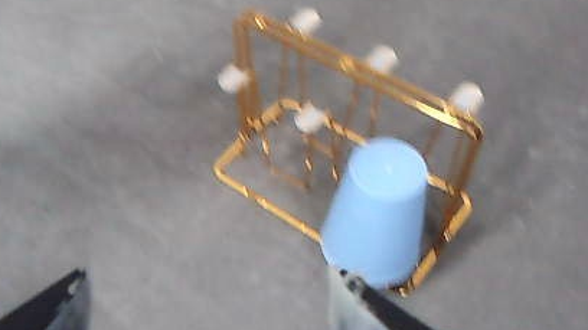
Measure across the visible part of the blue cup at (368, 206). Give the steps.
Real span ≈ 7.2 cm
Endpoints: (335, 193), (423, 228)
Span in the image = √((423 - 335)² + (228 - 193)²) = 95 px
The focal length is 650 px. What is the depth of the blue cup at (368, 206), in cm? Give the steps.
Distance from the camera = focal length × real span / span in the image = 650 × 7.2 / 95 = 49.3 cm
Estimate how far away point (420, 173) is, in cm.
47.0
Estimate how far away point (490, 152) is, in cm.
65.8
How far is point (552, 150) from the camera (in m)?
0.65
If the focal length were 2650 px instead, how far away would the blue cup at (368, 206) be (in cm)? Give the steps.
Distance from the camera = focal length × real span / span in the image = 2650 × 7.2 / 95 = 200.8 cm
